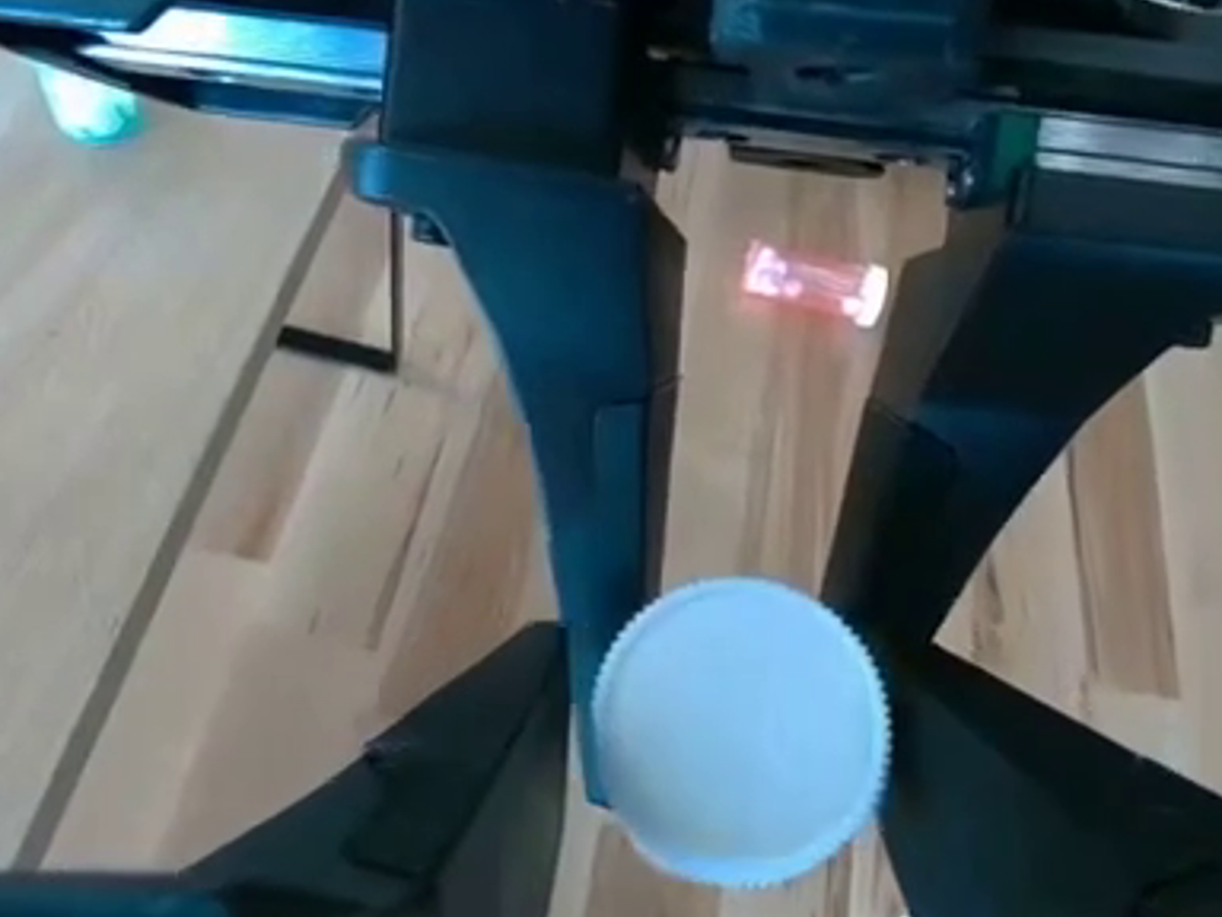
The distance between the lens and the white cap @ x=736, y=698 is 3.6in.
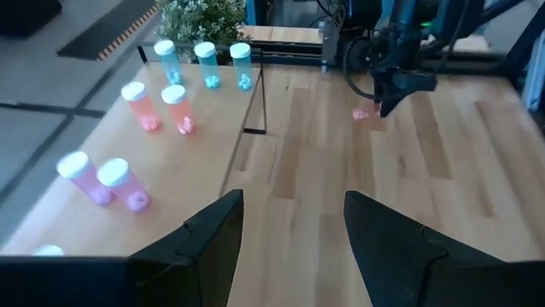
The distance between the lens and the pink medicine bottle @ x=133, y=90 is 12.5in.
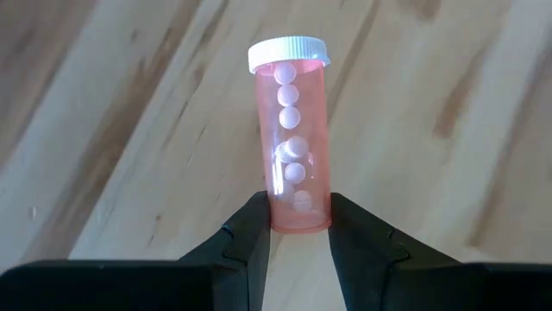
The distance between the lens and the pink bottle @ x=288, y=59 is 3.5in.
